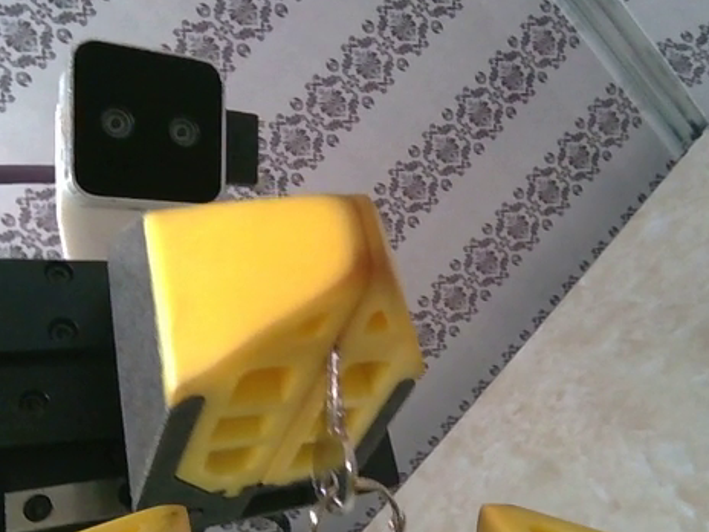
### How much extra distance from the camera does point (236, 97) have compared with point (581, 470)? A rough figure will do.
7 inches

